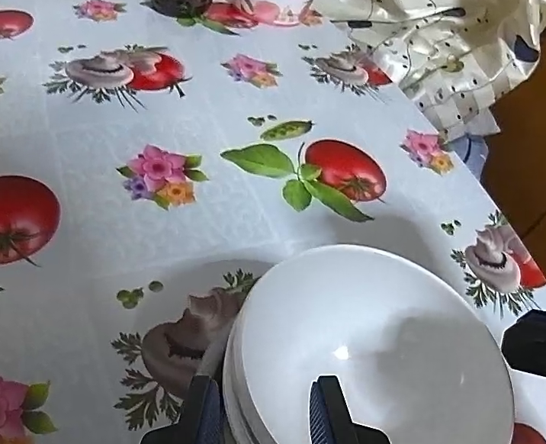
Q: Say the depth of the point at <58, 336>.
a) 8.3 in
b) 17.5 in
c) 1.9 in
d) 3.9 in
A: a
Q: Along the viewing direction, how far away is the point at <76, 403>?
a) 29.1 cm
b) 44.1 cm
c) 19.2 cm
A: c
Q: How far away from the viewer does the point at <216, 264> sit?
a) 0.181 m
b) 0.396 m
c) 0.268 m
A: c
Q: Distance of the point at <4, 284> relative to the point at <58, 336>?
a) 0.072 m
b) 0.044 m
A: b
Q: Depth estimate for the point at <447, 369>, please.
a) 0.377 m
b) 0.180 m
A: b
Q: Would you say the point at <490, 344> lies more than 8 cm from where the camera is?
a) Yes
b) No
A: a
